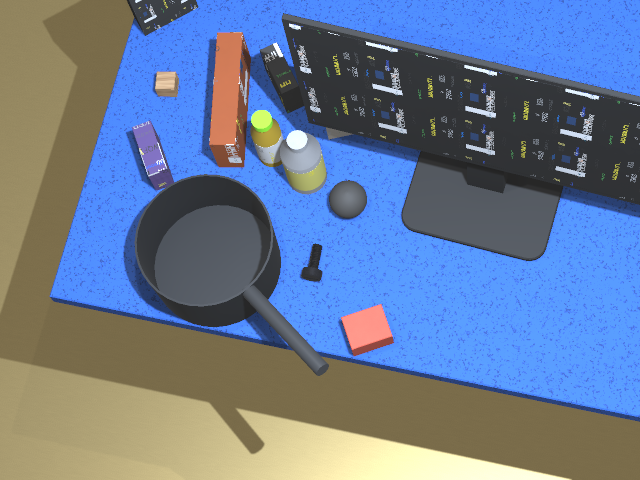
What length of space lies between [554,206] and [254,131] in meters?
0.455

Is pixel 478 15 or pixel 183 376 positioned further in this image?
pixel 183 376

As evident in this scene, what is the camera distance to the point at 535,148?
200.5 cm

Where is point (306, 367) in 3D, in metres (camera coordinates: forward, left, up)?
(3.106, 0.028, -0.264)

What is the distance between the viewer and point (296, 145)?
2143mm

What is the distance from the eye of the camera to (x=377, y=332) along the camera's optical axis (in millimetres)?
2142

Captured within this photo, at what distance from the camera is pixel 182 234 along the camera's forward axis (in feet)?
7.415

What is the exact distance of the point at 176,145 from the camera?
2315mm

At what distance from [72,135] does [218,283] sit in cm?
121.7

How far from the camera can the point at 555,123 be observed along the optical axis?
6.271 ft

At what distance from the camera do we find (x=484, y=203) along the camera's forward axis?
7.290 feet

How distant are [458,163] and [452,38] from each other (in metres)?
0.214

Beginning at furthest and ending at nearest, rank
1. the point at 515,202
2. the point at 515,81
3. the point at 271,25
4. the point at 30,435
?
1. the point at 30,435
2. the point at 271,25
3. the point at 515,202
4. the point at 515,81

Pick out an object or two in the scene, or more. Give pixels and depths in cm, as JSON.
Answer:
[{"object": "bottle", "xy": [266, 138], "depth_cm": 219.3}, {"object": "monitor", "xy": [472, 130], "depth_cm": 201.3}]

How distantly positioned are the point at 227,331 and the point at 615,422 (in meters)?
1.105

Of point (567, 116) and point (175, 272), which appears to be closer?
point (567, 116)

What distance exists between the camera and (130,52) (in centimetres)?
237.7

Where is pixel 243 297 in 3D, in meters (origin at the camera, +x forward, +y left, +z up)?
(2.122, 0.108, -0.081)
